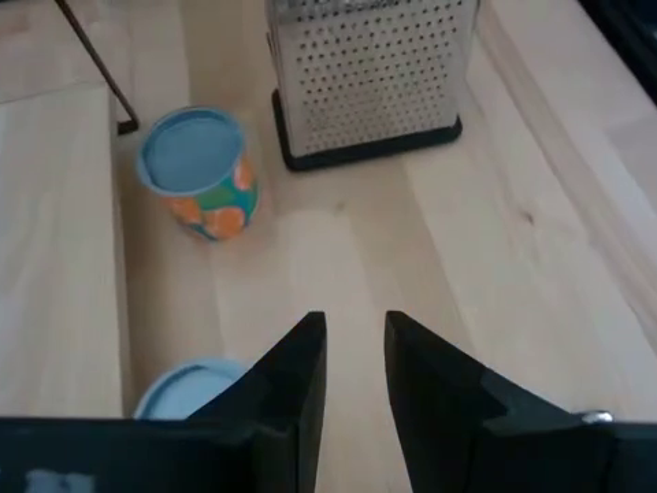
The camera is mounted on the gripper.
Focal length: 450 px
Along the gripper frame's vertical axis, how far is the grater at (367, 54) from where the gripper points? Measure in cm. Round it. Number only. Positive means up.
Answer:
7
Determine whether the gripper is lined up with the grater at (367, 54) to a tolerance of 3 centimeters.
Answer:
no
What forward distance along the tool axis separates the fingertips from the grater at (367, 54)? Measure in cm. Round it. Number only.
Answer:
17
